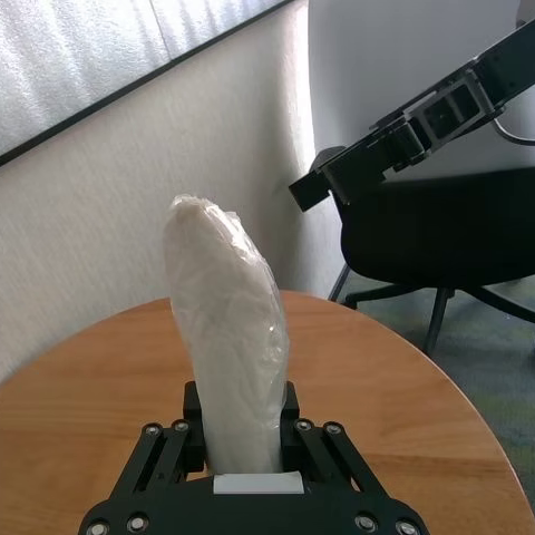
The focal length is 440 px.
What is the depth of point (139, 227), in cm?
79.2
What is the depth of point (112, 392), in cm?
50.1
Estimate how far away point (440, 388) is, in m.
0.373
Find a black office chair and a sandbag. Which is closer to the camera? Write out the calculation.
Black office chair: at (463, 229), depth: about 97.8 cm
Sandbag: at (229, 336), depth: about 15.0 cm
Depths: 15.0 < 97.8
Closer: sandbag
